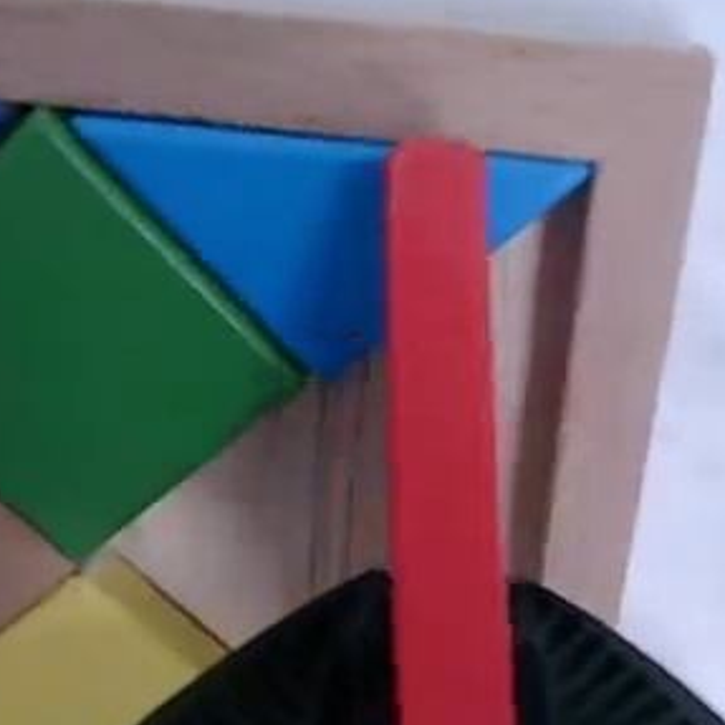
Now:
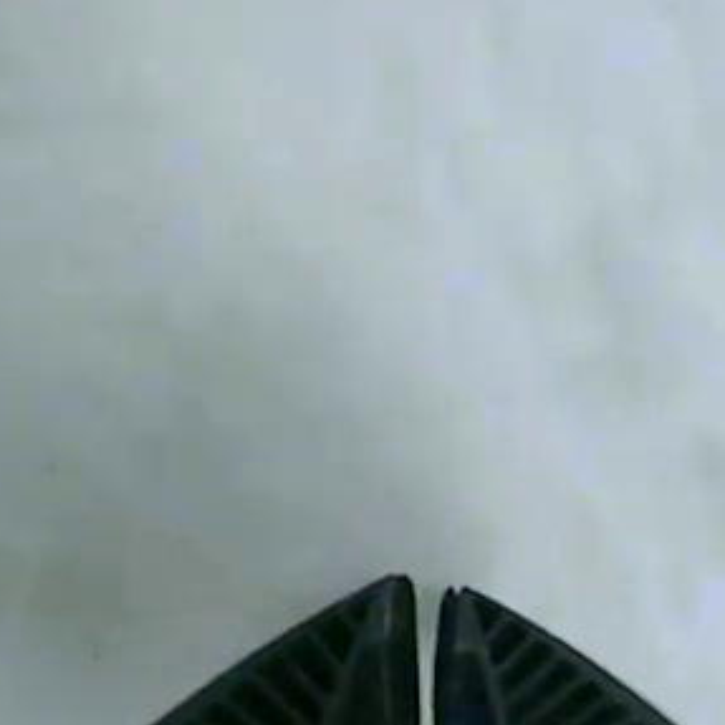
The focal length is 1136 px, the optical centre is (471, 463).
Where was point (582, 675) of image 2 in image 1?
on the gripper
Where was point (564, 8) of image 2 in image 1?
out of view
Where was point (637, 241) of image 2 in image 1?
out of view
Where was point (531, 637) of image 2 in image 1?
on the gripper
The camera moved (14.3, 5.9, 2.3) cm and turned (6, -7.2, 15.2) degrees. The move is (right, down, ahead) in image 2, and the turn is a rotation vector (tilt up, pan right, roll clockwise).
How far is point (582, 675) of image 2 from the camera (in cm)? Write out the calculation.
Match in image 1: it moves with the camera, so can't triangulate
Estimated depth ~ 10.9 cm
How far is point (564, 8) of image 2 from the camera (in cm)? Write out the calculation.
Match in image 1: out of view, so can't triangulate
Estimated depth ~ 10.1 cm
